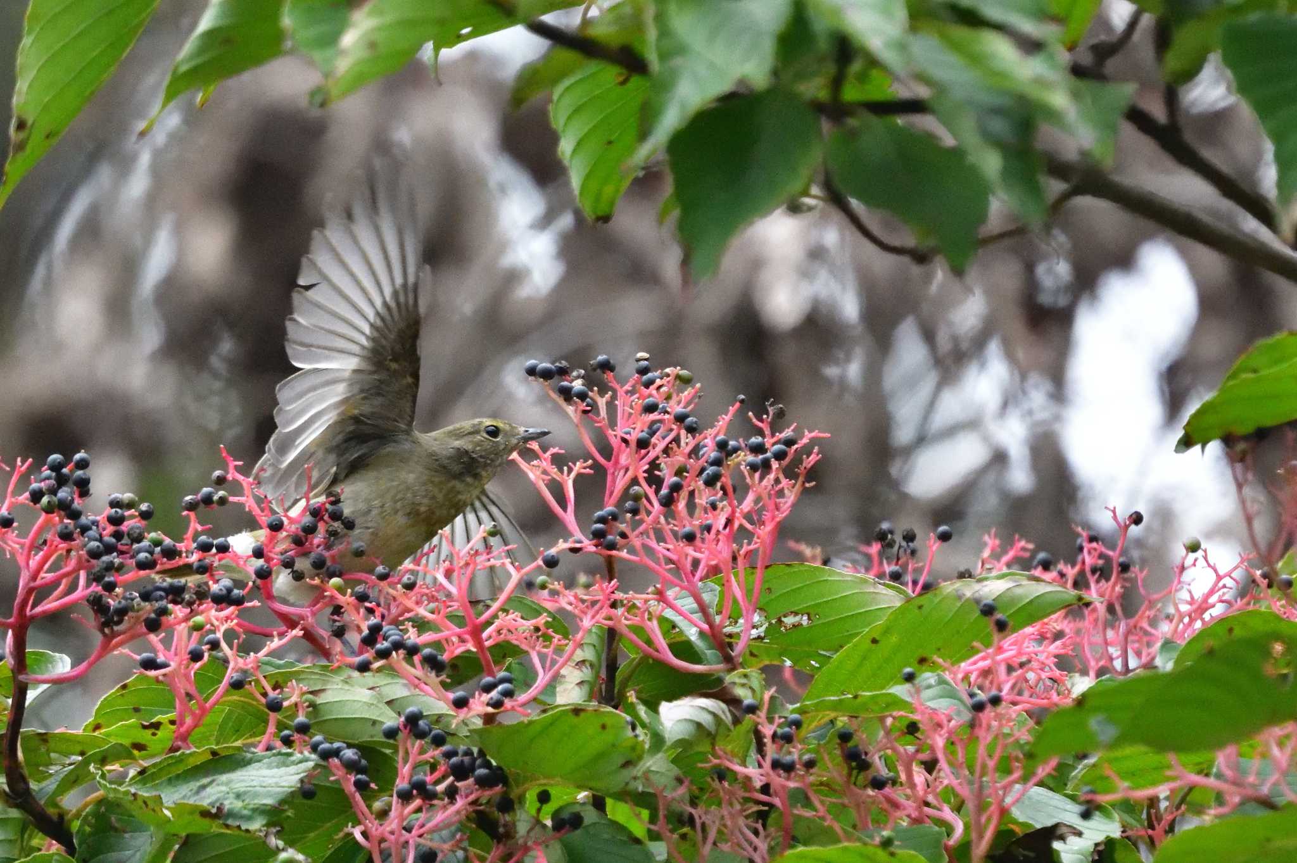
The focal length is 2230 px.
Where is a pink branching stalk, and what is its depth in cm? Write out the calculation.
Pixel: (676, 507)
Opposite edges: (611, 375), (741, 665)
Apparent size = √((741 − 611)² + (665 − 375)²) = 318 px
Actual size ≈ 7.9 cm
Distance = focal length × actual size / apparent size = 2230 × 7.9 / 318 = 55.4 cm
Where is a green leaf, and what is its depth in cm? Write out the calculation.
Pixel: (939, 630)
Opposite edges: (807, 689), (1074, 591)
Apparent size = √((1074 − 807)² + (689 − 591)²) = 284 px
Actual size ≈ 6.7 cm
Distance = focal length × actual size / apparent size = 2230 × 6.7 / 284 = 52.6 cm
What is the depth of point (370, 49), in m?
0.397
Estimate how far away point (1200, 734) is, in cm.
41.0
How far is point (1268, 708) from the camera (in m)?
0.413
